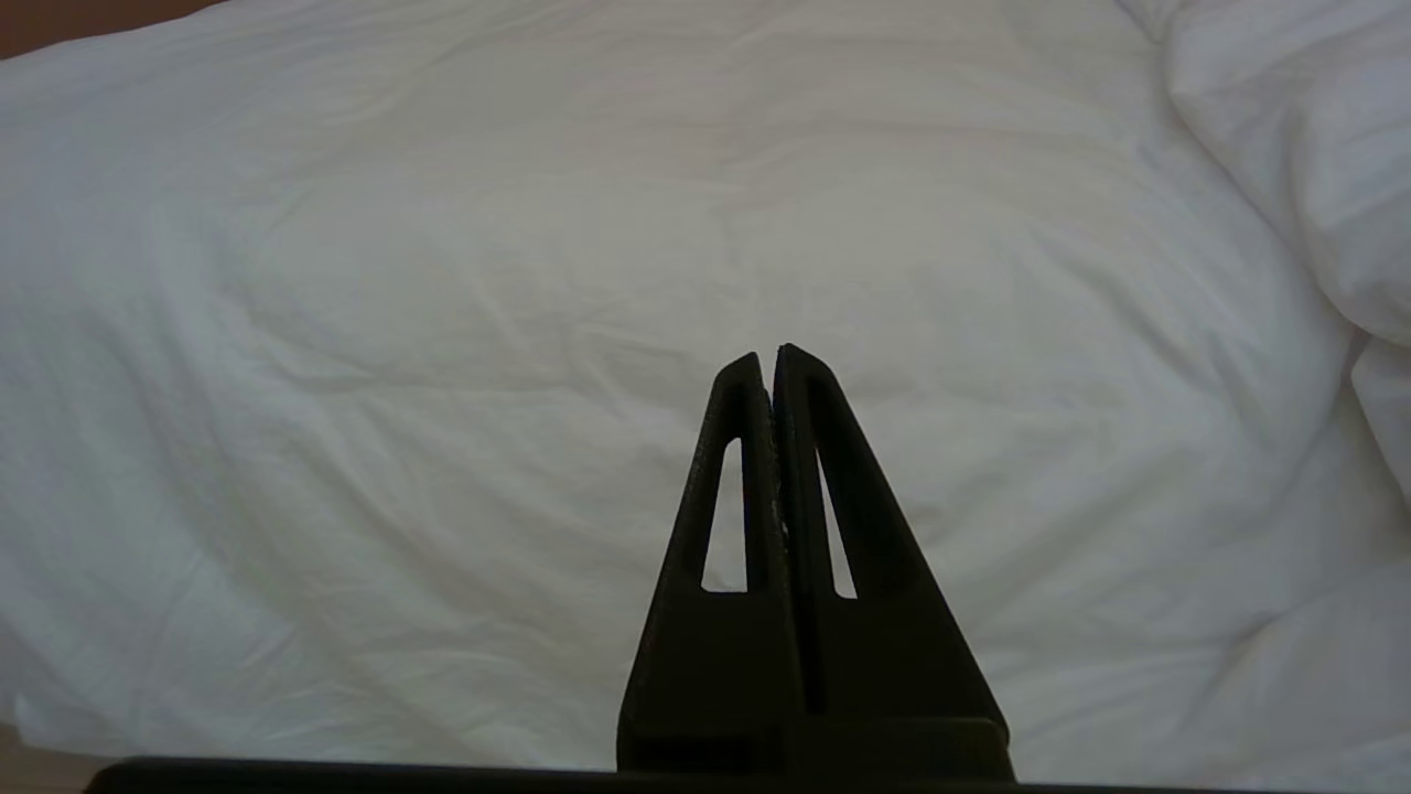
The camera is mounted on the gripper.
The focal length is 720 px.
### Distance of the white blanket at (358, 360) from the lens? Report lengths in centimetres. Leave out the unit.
42.7

